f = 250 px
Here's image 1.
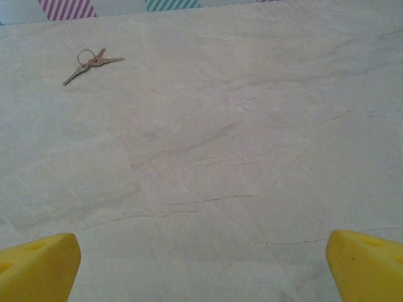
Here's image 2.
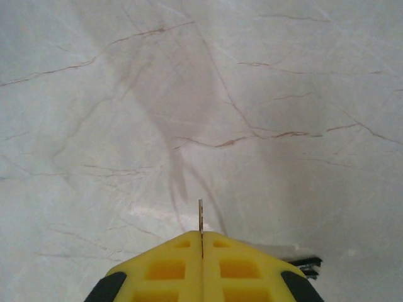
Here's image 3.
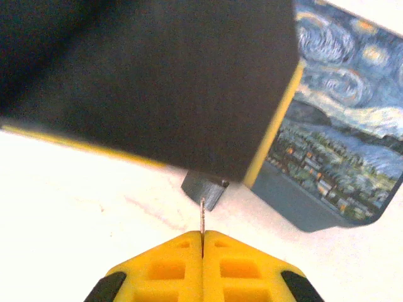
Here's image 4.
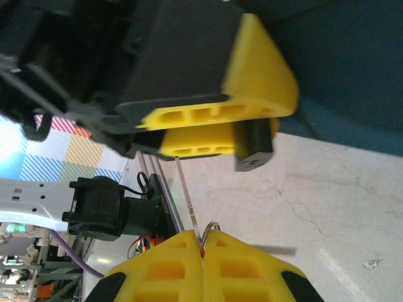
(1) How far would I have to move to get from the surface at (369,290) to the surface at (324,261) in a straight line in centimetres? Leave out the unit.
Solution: 3
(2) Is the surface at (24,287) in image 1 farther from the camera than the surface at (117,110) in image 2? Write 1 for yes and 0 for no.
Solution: 0
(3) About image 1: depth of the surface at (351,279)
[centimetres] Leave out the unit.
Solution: 8
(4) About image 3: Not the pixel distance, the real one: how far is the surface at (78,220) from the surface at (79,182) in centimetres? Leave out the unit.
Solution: 3
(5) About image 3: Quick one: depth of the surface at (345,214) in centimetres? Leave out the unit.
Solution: 12
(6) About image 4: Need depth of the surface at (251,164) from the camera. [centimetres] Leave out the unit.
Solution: 11
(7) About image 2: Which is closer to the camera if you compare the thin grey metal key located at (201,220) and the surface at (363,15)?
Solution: surface at (363,15)
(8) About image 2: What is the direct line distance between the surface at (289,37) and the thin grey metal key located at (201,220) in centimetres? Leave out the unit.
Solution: 8
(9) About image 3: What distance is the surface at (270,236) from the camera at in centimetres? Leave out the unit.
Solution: 19
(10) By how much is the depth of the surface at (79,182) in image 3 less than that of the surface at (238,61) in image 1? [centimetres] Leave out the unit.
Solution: 6
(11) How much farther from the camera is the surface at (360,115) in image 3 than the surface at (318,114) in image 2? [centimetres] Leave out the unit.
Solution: 5
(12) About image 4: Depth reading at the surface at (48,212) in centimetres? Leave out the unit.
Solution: 32
